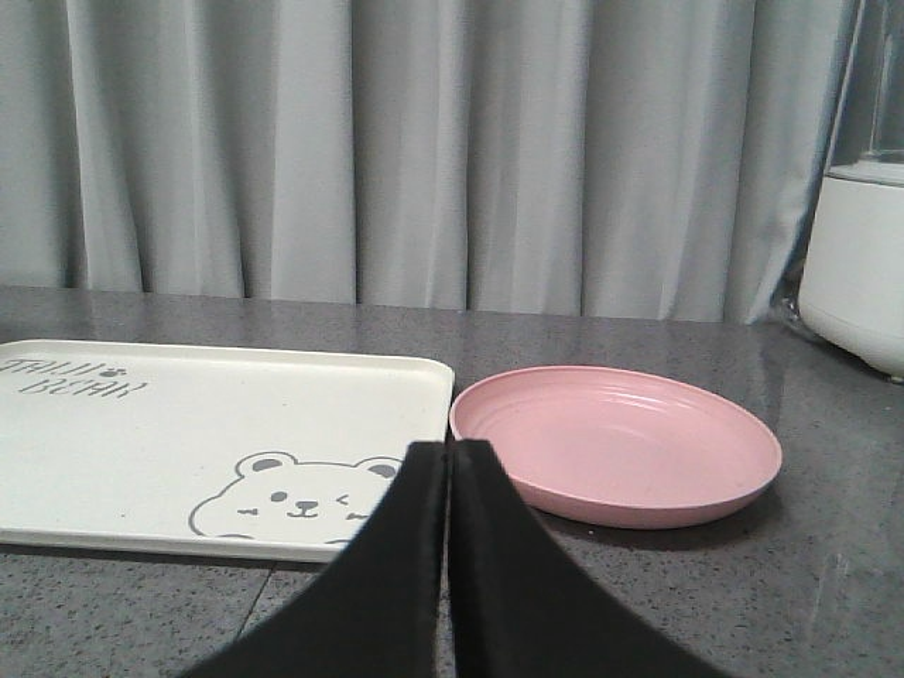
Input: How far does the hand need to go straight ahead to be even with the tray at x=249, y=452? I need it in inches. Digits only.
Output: 11.1
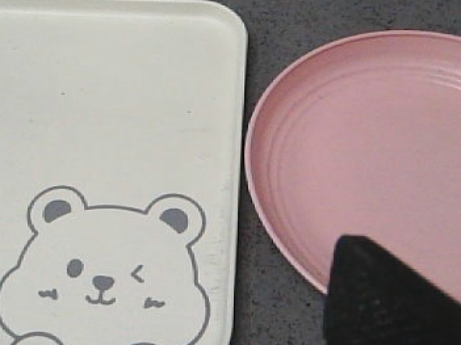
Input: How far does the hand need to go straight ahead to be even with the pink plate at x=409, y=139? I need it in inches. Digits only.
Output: 10.3
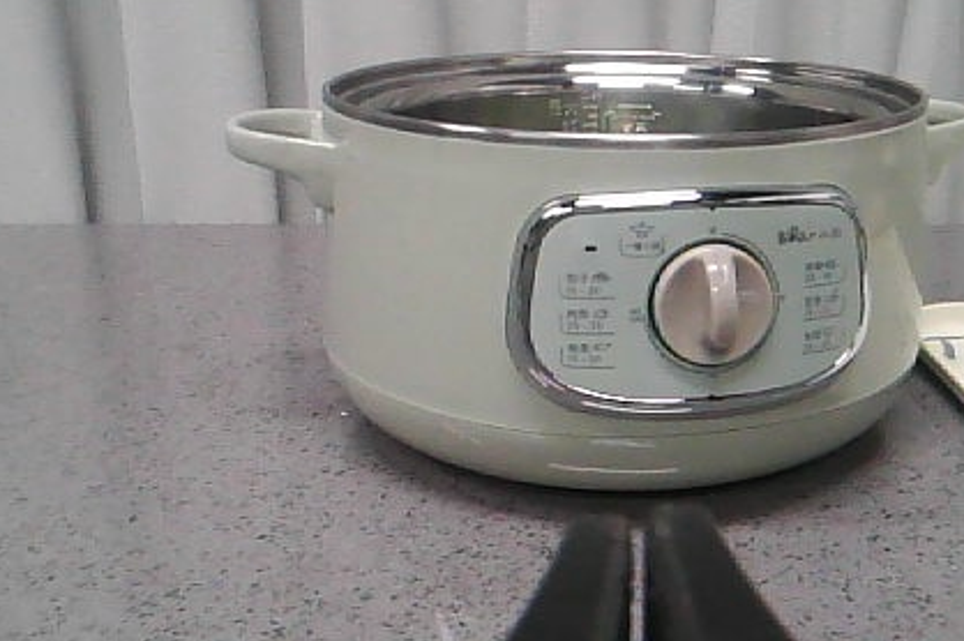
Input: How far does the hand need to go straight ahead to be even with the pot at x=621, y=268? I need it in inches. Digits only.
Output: 9.2
